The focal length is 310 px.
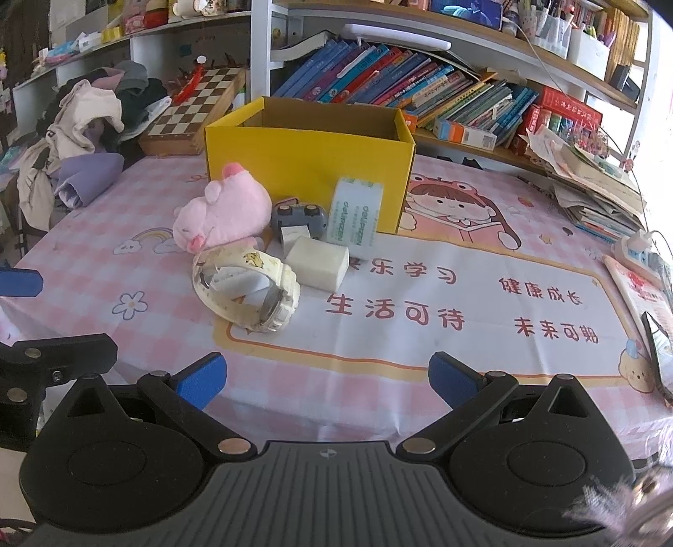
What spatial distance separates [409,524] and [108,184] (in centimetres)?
59.9

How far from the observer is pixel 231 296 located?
23.4 cm

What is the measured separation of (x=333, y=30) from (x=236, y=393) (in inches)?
35.91

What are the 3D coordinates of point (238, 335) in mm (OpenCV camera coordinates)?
(-72, 47, 254)

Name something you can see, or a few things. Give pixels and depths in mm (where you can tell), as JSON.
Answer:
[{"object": "pink plush pig", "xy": [225, 213], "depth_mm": 295}, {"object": "open yellow box", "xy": [303, 156], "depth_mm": 331}, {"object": "tape roll", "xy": [356, 217], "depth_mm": 286}, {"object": "grey toy car", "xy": [300, 217], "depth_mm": 336}, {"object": "power strip", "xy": [639, 253]}, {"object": "folded chessboard", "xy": [196, 112], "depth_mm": 545}]

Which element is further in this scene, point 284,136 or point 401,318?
point 284,136

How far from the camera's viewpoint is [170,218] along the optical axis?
0.380 meters

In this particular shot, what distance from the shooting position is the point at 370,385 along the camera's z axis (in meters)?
0.229

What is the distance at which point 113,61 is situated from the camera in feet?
2.520

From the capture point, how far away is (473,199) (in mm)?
491

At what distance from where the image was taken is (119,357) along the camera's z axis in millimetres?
223

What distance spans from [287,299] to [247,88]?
0.667 meters

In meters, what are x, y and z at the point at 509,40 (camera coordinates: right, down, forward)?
(0.390, -0.506, 0.429)

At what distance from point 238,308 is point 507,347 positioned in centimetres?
24.8

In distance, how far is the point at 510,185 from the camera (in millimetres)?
572

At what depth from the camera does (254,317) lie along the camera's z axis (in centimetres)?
25.0

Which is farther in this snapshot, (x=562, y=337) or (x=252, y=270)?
(x=562, y=337)

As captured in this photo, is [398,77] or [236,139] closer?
[236,139]
